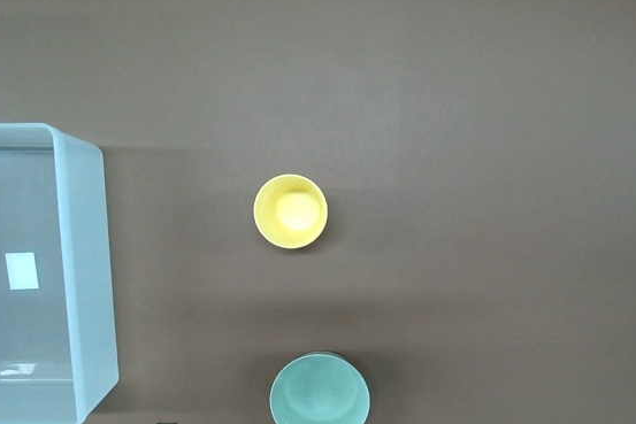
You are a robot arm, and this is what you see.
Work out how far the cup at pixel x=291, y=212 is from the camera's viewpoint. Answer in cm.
That's 53.6 centimeters.
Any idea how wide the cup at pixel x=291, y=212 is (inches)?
I'd estimate 3.3 inches.
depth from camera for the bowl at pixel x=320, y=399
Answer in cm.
Approximately 58.2 centimeters.
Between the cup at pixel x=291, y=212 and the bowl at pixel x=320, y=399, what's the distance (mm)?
They're about 246 millimeters apart.
